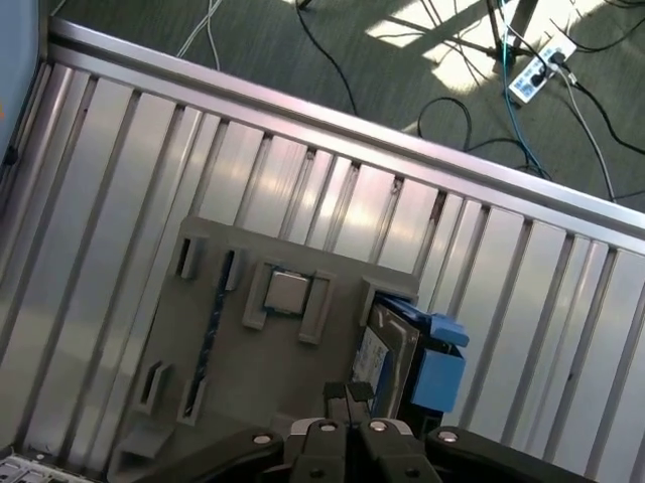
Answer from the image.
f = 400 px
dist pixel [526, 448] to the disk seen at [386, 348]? 8.5 in
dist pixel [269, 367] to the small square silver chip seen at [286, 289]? 2.7 in
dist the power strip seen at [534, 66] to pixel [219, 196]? 47.8 in
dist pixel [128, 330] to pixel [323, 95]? 40.1 in
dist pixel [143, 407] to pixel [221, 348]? 2.9 in
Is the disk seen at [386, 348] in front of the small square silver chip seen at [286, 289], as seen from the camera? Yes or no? yes
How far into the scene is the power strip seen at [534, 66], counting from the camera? 46.5 in
